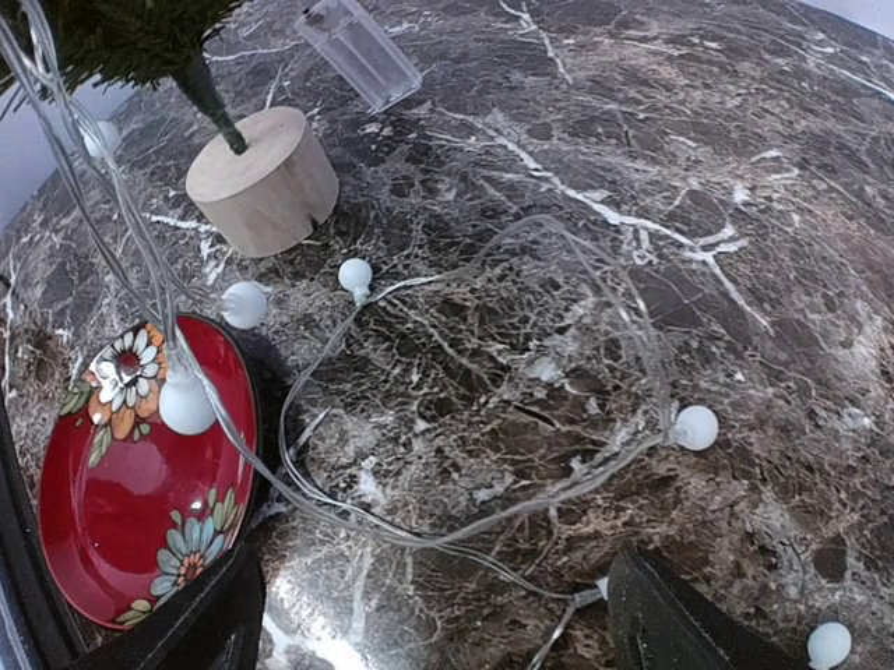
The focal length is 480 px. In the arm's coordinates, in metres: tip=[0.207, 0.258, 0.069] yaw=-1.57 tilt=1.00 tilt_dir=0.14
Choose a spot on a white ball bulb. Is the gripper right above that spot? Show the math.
White ball bulb: pixel (696, 429)
Where the gripper would land: (477, 583)
Offset right in the picture ≈ 0.082 m
Offset up in the picture ≈ 0.046 m
Picture right, in the arm's axes = (cos(yaw), sin(yaw)) = (cos(-1.57), sin(-1.57)) = (0.001, -1.000)
Picture up, in the arm's axes = (-sin(yaw), cos(yaw)) = (1.000, 0.001)
Move = offset right × picture right + offset up × picture up = 0.082 × (0.001, -1.000) + 0.046 × (1.000, 0.001) = (0.046, -0.082) m
Target = tip + move = (0.207, 0.258) + (0.046, -0.082) = (0.253, 0.176) m
Distance to move = √(0.046² + (-0.082)²) = 0.094 m
Lined up (within 0.02 m)? 0.094 ≥ 0.02, so no
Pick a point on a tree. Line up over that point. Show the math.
Tree: pixel (137, 42)
Where the gripper would land: (477, 583)
Offset right in the picture ≈ -0.109 m
Offset up in the picture ≈ 0.174 m
Picture right, in the arm's axes = (cos(yaw), sin(yaw)) = (cos(-1.57), sin(-1.57)) = (0.001, -1.000)
Picture up, in the arm's axes = (-sin(yaw), cos(yaw)) = (1.000, 0.001)
Move = offset right × picture right + offset up × picture up = -0.109 × (0.001, -1.000) + 0.174 × (1.000, 0.001) = (0.174, 0.109) m
Target = tip + move = (0.207, 0.258) + (0.174, 0.109) = (0.381, 0.367) m
Distance to move = √(0.174² + 0.109²) = 0.205 m
Already lined up (within 0.02 m)? 0.205 ≥ 0.02, so no
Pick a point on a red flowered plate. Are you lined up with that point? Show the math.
Red flowered plate: pixel (144, 503)
Where the gripper would land: (477, 583)
Offset right in the picture ≈ -0.152 m
Offset up in the picture ≈ 0.025 m
Picture right, in the arm's axes = (cos(yaw), sin(yaw)) = (cos(-1.57), sin(-1.57)) = (0.001, -1.000)
Picture up, in the arm's axes = (-sin(yaw), cos(yaw)) = (1.000, 0.001)
Move = offset right × picture right + offset up × picture up = -0.152 × (0.001, -1.000) + 0.025 × (1.000, 0.001) = (0.025, 0.152) m
Target = tip + move = (0.207, 0.258) + (0.025, 0.152) = (0.232, 0.410) m
Distance to move = √(0.025² + 0.152²) = 0.154 m
Lined up (within 0.02 m)? 0.154 ≥ 0.02, so no
